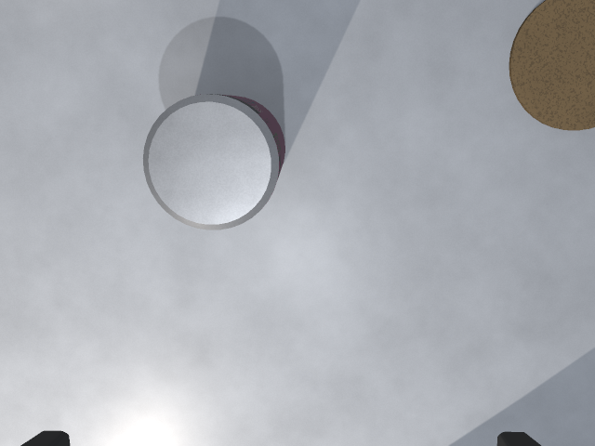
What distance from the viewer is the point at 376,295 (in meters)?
0.44

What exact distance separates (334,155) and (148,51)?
15.0 centimetres

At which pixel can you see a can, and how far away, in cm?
(214, 160), 30.6 cm

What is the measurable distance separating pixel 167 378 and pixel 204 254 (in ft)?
0.35

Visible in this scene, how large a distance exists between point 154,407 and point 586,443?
348mm

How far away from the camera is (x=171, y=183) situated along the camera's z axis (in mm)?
308

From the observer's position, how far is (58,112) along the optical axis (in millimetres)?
410

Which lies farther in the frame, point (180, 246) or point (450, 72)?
point (180, 246)

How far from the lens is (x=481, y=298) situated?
43.5 centimetres

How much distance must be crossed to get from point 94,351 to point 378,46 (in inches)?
12.40

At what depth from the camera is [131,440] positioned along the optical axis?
464mm

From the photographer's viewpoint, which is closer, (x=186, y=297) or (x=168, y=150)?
(x=168, y=150)

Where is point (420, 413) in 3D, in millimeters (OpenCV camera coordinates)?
(98, 152, 456)

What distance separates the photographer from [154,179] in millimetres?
308

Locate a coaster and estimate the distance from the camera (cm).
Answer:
[557, 64], 39.5 cm

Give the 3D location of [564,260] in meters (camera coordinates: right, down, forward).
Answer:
(0.200, 0.028, 0.428)

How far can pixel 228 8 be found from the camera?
15.51 inches

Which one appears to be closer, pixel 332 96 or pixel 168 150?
pixel 168 150

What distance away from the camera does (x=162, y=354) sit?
0.45 m
